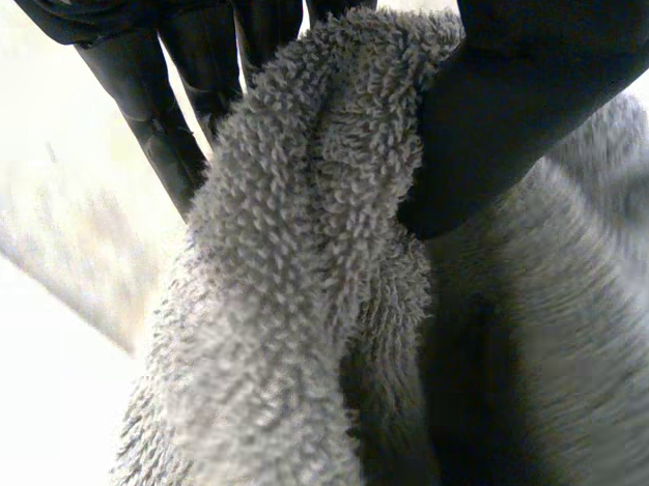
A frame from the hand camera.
pixel [158, 205] camera distance:
18.6 in
point-to-point distance pixel [113, 320]–pixel [74, 65]:
11.7 in
pixel [60, 129] distance from lens:
18.3 in
pixel [60, 129] to pixel [80, 88] dist:
2.0 in
